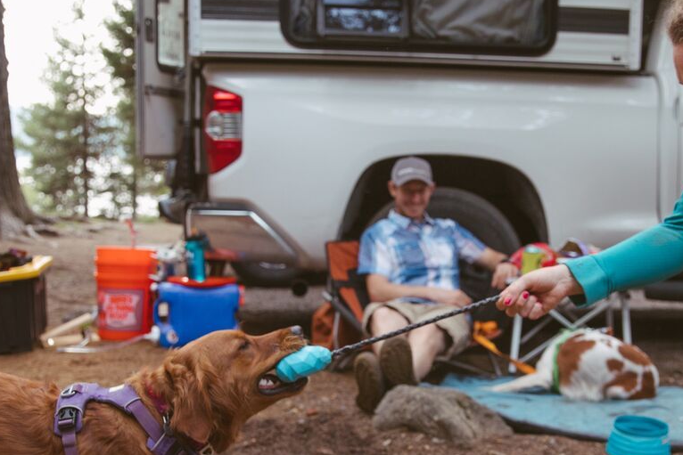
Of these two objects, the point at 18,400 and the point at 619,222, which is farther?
the point at 619,222

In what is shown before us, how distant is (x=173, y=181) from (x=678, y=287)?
380 cm

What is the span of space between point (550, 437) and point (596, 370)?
0.77 meters

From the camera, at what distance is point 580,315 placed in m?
6.41

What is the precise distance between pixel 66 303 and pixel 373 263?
416 centimetres

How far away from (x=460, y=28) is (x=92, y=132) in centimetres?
3403

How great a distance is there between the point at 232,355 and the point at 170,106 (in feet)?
16.3

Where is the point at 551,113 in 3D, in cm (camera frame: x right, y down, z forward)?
(131, -70, 619)

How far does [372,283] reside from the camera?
5950 mm

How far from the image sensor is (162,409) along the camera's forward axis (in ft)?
9.39

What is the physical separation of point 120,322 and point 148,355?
53 cm

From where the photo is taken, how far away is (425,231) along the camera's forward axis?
614 centimetres

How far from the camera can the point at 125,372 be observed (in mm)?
6130

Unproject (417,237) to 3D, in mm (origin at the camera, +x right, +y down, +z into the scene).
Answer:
(471, 64, 6110)

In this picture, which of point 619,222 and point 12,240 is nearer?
point 619,222

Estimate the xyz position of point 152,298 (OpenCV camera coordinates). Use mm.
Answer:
(-1271, 491, 6830)

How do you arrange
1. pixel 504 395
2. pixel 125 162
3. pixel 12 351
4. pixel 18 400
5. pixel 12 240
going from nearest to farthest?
1. pixel 18 400
2. pixel 504 395
3. pixel 12 351
4. pixel 12 240
5. pixel 125 162

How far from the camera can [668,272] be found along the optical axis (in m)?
2.98

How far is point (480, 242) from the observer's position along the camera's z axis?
6.33m

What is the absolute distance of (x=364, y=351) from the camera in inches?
208

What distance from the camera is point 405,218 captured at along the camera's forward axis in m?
6.11

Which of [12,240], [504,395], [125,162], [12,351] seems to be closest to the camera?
[504,395]
